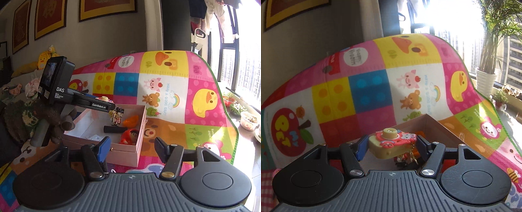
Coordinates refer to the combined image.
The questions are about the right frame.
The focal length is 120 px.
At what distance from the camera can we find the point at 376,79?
11.96 inches

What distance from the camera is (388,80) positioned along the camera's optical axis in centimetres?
31.3

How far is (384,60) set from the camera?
0.316 meters

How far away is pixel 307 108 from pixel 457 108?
0.473 meters

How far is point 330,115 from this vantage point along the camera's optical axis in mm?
269

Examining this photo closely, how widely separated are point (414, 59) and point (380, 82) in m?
0.127

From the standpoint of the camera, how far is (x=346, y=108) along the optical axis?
28.3 cm

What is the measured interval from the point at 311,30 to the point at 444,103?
1.137m

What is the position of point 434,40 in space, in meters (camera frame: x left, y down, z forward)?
(-0.160, -0.251, 0.386)

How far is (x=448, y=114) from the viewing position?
1.262ft

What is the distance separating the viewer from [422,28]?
2.270 m

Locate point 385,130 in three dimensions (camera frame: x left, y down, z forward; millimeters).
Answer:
(8, 27, 140)

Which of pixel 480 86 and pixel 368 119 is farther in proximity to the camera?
pixel 480 86

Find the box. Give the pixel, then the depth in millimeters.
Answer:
[427,117], 258 millimeters

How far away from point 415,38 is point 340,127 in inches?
14.50

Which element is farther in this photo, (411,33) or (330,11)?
(330,11)

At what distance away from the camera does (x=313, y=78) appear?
26.9 centimetres

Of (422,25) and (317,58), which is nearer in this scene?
(317,58)
